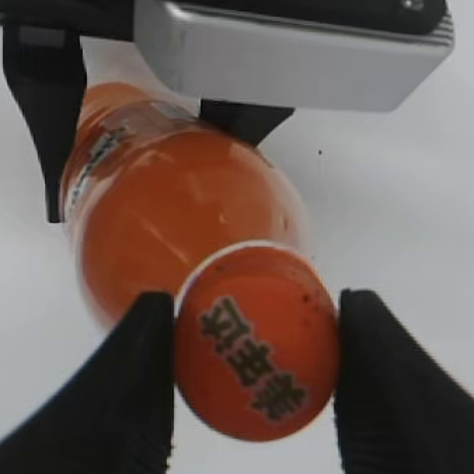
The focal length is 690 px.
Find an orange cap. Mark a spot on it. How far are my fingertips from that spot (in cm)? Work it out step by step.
Where the fingertips would meet: pixel (258, 347), depth ~ 12.1 cm
Orange cap: pixel (257, 347), depth ~ 11.1 cm
Forward = object depth - fingertip depth = 11.1 - 12.1 = -1.0 cm
Right of the fingertips ~ 0.0 cm
Down from the fingertips ~ -0.2 cm
Straight-line distance = sqrt(forward**2 + right**2 + down**2) = sqrt((-1.0)**2 + 0.0**2 + (-0.2)**2) = 1.0 cm
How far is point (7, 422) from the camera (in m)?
0.35
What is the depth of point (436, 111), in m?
0.39
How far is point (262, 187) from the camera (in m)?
0.17
